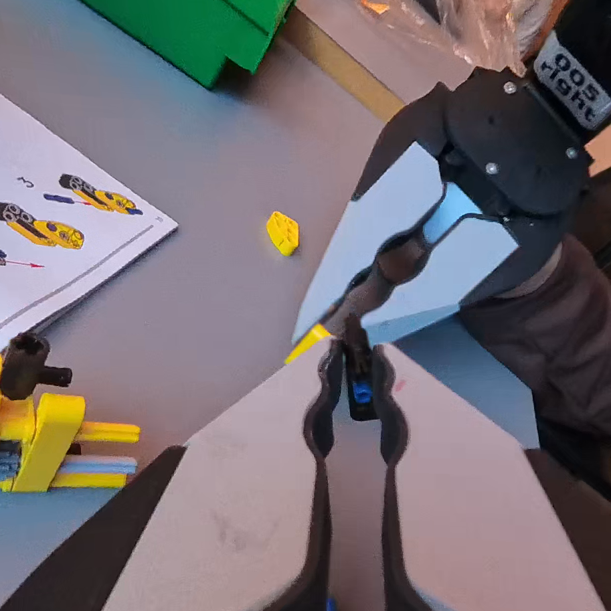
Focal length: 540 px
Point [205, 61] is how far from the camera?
Somewhere near 36.4 centimeters.
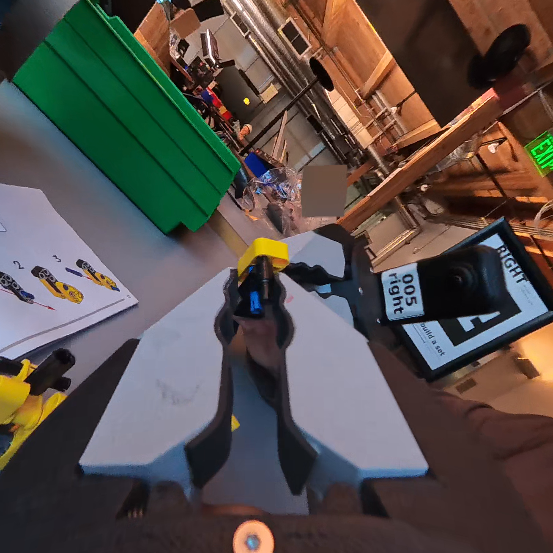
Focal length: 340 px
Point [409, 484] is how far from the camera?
Somewhere near 6.0 centimeters.
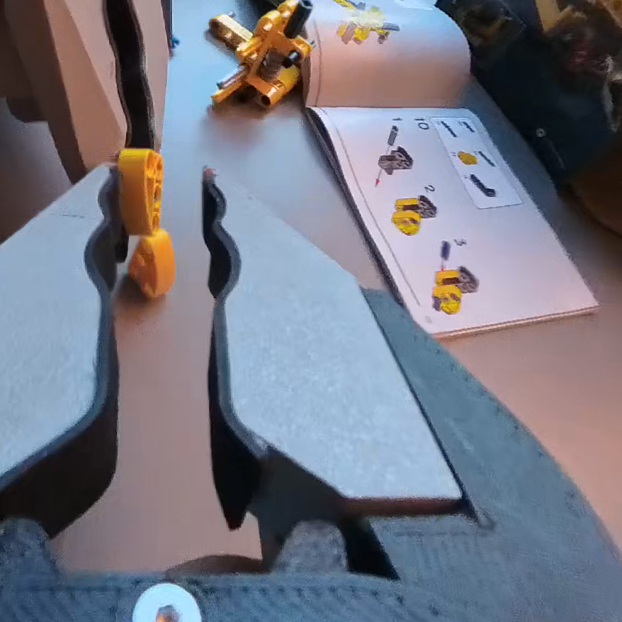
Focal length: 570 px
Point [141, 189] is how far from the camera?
Somewhere near 14.0 centimeters.
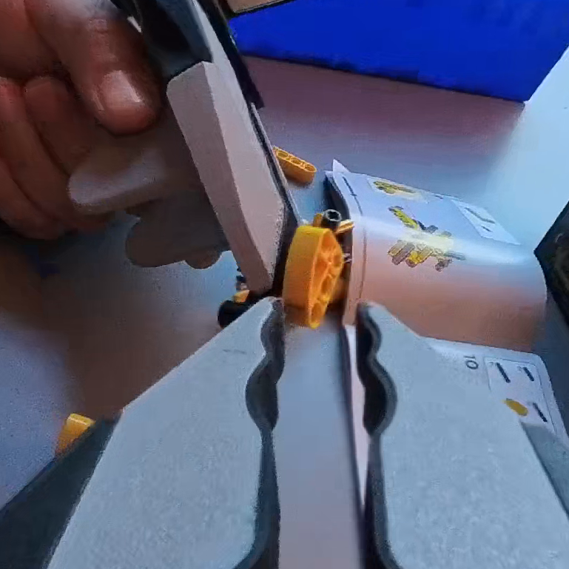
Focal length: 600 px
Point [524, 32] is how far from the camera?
Somewhere near 43.7 centimeters.
